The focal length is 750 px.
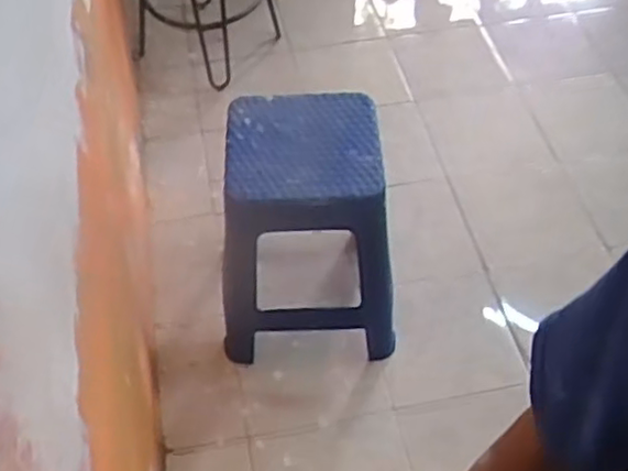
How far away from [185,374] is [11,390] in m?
1.01

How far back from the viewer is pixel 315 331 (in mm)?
1501

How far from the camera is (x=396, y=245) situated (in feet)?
5.61

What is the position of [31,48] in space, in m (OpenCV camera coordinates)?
(-0.469, -0.309, 1.247)

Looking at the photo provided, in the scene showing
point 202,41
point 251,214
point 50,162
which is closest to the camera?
point 251,214

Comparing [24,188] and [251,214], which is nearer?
[251,214]

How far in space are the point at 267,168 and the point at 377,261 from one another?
0.931 ft

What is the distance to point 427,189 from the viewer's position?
5.668 feet

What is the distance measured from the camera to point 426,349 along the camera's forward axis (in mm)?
1613

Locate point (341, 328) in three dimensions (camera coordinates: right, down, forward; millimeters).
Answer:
(55, 186, 1510)

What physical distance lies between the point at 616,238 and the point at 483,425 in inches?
24.41

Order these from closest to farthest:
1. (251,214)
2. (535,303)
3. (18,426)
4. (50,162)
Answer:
(18,426)
(251,214)
(50,162)
(535,303)

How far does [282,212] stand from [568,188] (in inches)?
33.21

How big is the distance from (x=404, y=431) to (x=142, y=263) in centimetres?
67.4

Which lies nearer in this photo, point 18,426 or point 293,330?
point 18,426

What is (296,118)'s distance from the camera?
1.40m

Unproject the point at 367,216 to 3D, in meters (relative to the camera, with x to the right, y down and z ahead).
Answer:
(0.094, -0.033, 1.311)

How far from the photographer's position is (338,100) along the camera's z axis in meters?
1.40

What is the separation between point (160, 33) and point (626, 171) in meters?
1.25

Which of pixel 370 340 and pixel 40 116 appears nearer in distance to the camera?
pixel 40 116

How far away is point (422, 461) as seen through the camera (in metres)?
1.42

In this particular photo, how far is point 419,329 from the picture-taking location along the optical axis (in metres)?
1.64

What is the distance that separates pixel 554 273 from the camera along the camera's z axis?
1798 mm
